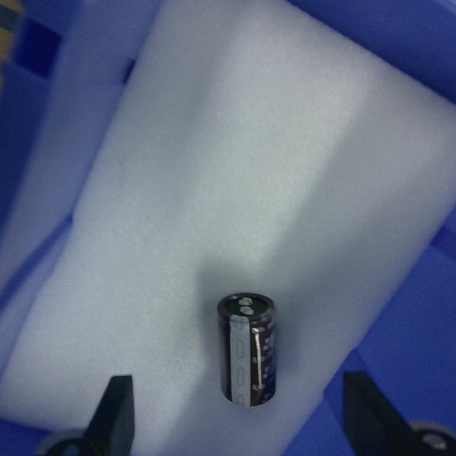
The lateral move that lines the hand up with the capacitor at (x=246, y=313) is ten millimetres to the right.
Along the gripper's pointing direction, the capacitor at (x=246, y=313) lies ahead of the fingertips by seventy millimetres.
